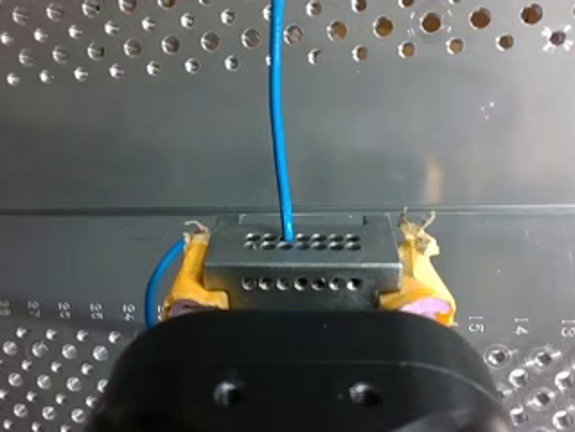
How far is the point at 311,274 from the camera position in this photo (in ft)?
0.386

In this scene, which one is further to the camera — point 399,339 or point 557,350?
point 557,350

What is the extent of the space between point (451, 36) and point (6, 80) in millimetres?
234

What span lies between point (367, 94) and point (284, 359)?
0.667 feet

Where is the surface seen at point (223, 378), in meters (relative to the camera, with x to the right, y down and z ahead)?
(-0.009, 0.023, 0.077)

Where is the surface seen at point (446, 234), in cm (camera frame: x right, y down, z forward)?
(7.9, 0.9, 26.5)

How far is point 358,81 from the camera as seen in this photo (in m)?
0.262

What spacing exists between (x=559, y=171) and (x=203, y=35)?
18.1cm

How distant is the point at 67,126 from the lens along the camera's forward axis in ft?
0.992

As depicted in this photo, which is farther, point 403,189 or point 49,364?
point 49,364

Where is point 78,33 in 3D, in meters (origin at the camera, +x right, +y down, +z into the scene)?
(-0.108, -0.094, 0.286)

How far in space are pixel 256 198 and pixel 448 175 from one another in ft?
0.318

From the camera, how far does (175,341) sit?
84 mm

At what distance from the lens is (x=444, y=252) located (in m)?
0.267

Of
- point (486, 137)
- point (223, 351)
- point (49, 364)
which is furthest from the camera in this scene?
point (49, 364)

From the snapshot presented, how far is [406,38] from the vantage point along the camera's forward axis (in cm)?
24.9

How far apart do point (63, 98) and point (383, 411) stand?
0.279 metres

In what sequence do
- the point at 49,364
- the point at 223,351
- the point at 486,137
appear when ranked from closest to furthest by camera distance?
the point at 223,351 < the point at 486,137 < the point at 49,364

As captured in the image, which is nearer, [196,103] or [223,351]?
[223,351]

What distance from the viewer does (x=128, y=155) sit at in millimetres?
296

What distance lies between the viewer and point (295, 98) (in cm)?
27.3

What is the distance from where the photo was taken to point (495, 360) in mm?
270

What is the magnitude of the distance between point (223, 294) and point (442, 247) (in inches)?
6.72
